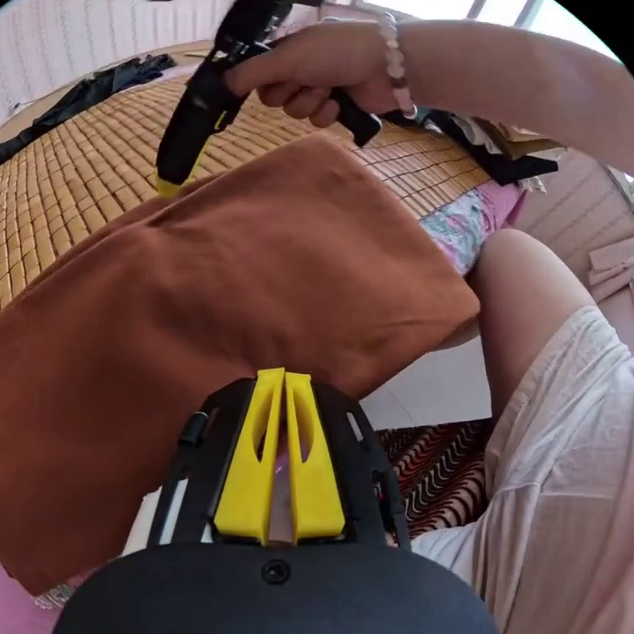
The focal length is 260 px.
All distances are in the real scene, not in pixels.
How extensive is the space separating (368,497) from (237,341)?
0.165 metres

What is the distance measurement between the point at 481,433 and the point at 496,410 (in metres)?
0.040

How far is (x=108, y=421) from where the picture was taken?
0.145 metres

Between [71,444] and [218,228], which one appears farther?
[218,228]

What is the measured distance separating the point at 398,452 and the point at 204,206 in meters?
0.447

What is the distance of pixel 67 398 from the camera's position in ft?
0.456

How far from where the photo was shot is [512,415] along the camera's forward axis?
0.220m

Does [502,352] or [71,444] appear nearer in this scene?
[71,444]

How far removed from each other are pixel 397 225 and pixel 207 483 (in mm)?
297

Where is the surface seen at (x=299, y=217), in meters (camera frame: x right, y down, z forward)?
(-0.016, -0.107, 0.268)

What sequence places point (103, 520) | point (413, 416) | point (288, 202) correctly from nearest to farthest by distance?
1. point (103, 520)
2. point (288, 202)
3. point (413, 416)

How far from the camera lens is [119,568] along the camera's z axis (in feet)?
0.085

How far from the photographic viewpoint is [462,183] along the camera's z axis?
1.549 feet

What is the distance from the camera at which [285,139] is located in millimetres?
380

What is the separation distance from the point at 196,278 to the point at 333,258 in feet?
0.431

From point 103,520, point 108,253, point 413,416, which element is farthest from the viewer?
point 413,416

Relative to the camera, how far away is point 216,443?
0.072 meters

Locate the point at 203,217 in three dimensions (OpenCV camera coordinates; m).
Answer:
(-0.115, -0.110, 0.249)

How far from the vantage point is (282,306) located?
0.224m

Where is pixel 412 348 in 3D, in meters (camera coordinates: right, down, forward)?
(0.089, 0.027, 0.228)

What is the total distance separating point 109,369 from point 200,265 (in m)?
0.123

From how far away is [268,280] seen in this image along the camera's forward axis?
0.232 metres

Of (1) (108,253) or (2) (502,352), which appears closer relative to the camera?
(1) (108,253)
